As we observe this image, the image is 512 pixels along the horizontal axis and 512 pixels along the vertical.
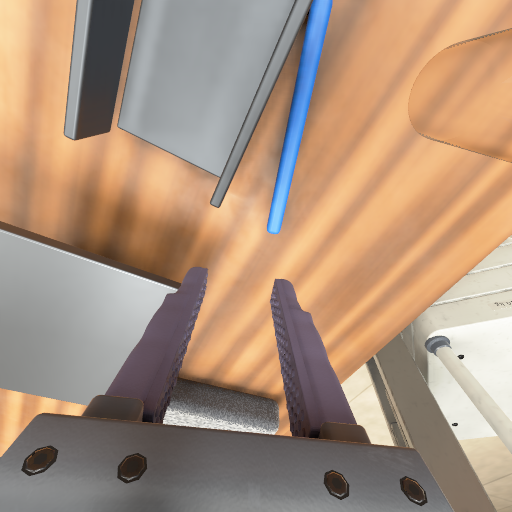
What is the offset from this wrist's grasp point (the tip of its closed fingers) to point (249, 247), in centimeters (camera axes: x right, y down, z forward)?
(0.3, -2.8, 12.3)

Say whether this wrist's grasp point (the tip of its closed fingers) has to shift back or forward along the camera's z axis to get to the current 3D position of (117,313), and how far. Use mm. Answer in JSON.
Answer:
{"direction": "forward", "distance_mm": 69}

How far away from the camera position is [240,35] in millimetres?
187

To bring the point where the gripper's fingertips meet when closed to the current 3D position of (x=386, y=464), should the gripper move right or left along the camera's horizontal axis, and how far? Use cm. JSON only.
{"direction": "right", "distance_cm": 3.7}

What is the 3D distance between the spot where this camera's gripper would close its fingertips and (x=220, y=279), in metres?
0.151

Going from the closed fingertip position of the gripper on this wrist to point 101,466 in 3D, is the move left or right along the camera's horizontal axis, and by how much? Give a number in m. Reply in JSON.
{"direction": "left", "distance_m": 0.016}

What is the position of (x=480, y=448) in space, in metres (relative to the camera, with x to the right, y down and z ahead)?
(1.732, 1.485, 2.061)

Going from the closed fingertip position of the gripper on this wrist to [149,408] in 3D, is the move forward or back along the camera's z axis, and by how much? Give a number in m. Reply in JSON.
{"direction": "back", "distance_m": 0.098}

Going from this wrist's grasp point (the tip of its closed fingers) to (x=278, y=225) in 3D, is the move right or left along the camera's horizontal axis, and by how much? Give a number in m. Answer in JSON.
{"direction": "right", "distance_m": 0.032}

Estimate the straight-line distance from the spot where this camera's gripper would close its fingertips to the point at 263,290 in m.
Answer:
0.156

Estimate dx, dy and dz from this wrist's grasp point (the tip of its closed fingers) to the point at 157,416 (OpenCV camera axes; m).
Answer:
(-0.016, 0.024, -0.096)

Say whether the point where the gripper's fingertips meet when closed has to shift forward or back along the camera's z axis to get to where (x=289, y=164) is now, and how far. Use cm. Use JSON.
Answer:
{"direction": "forward", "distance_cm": 6.3}

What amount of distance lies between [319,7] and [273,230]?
0.166 meters

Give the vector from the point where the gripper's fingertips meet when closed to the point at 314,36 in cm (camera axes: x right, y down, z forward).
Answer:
(5.0, -17.0, 1.8)

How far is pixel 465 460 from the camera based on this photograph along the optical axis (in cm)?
46.6

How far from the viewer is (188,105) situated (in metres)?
0.210

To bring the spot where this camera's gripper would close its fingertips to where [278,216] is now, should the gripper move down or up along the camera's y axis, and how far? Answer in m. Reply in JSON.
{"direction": "up", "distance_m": 0.056}

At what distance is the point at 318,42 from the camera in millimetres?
186
